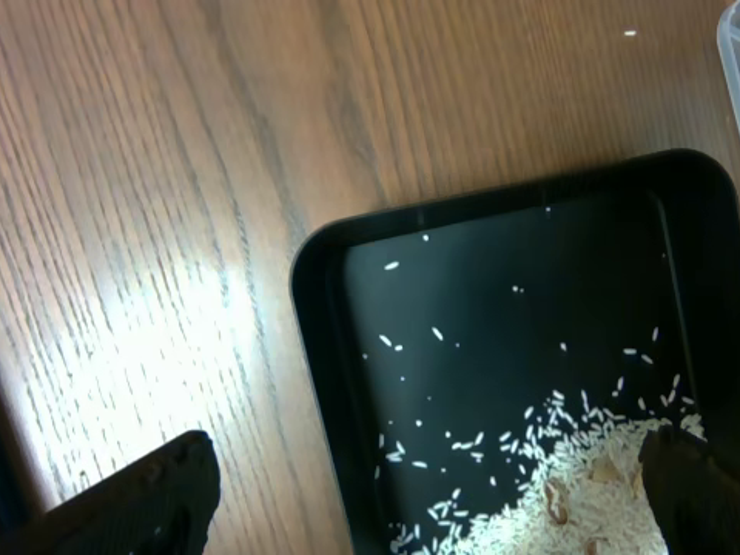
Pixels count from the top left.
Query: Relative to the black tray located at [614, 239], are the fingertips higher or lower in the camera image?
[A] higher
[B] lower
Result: [B]
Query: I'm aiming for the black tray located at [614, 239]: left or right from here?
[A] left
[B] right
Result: [B]
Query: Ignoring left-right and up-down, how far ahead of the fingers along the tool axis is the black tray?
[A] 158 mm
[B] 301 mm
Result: [A]
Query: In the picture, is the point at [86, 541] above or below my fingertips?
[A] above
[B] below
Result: [B]
